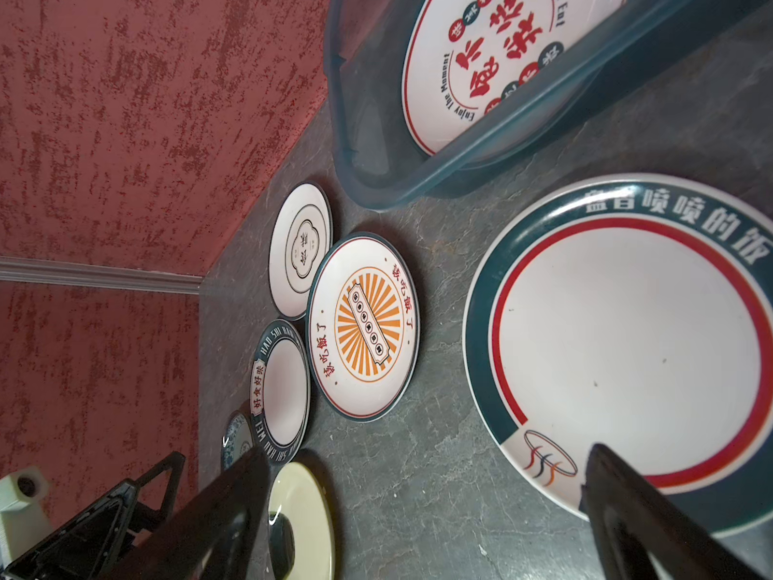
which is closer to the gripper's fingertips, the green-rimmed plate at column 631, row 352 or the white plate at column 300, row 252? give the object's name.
the green-rimmed plate
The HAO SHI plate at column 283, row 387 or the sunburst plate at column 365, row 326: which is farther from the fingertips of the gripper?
the HAO SHI plate
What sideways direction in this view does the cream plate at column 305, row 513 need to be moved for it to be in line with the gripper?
right
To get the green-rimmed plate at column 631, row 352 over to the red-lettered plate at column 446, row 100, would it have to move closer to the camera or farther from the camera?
farther
